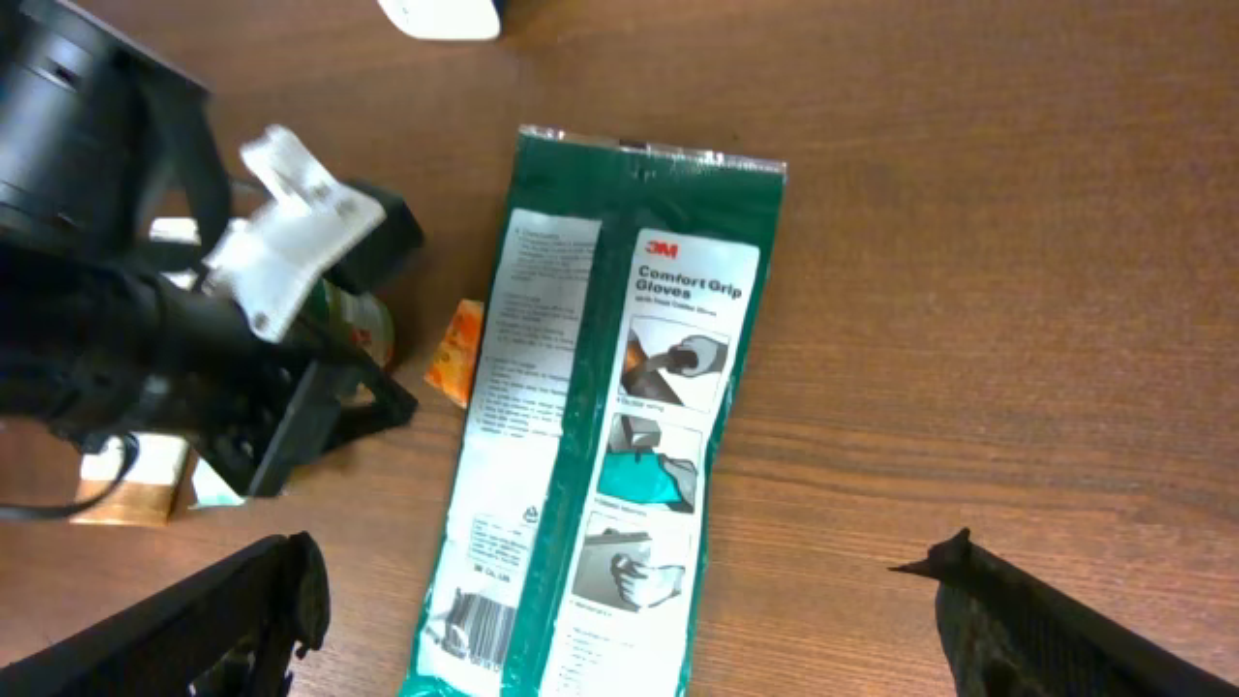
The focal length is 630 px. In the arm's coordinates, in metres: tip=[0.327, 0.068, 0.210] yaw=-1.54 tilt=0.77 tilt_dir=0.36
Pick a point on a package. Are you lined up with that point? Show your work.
Package: pixel (639, 231)
Going straight down, the gripper lands at: (755, 550)
Error right in the image: about -0.045 m
Error up in the image: about 0.155 m
Image right, in the arm's axes = (cos(yaw), sin(yaw)) = (cos(-1.54), sin(-1.54)) = (0.031, -1.000)
Image up, in the arm's axes = (-sin(yaw), cos(yaw)) = (1.000, 0.031)
Move = error right * image right + error up * image up = -0.045 * (0.031, -1.000) + 0.155 * (1.000, 0.031) = (0.154, 0.050) m
New position = tip + move = (0.327, 0.068) + (0.154, 0.050) = (0.481, 0.118) m
Length of the move = sqrt(0.154^2 + 0.050^2) = 0.162 m
Lined up (within 0.02 m)? 0.162 >= 0.02, so no
